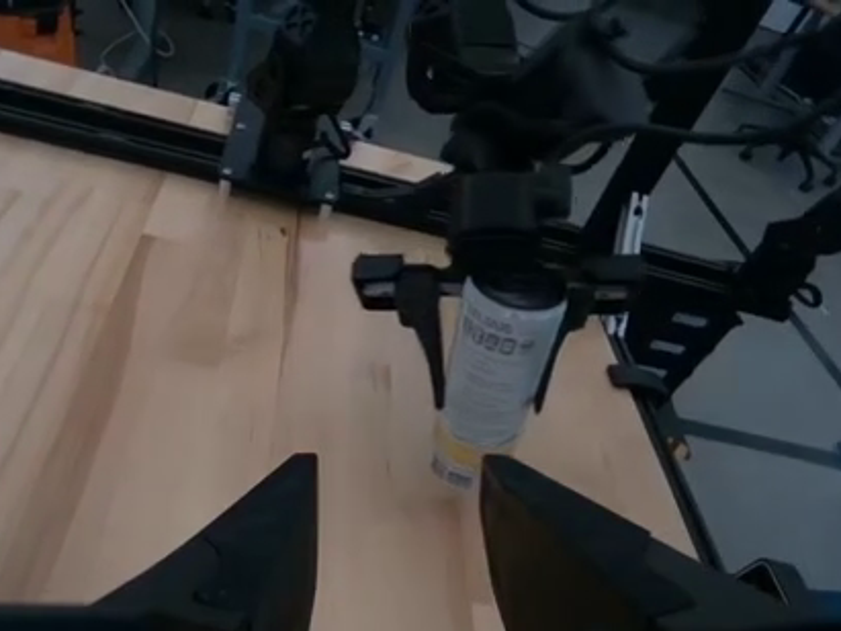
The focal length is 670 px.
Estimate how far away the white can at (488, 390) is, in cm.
41.1
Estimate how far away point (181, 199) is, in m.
0.656
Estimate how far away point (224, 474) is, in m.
0.445
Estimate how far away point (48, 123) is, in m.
0.663
